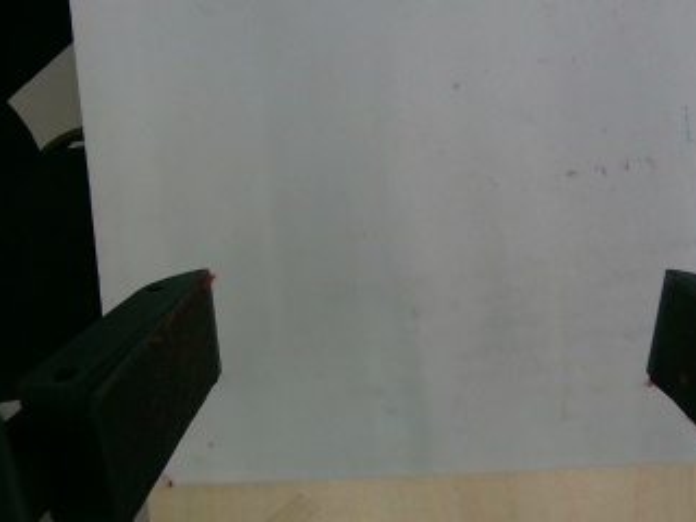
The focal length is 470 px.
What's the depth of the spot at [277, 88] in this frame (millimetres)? Somewhere near 212 mm.
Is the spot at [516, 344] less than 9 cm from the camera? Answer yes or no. no
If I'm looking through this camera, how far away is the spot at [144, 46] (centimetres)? 22.7 cm, roughly.
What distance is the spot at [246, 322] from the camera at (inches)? About 8.8 in.
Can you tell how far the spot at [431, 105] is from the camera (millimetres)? Estimated at 196 mm.
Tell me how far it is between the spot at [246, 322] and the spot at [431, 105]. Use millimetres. I get 127 mm.
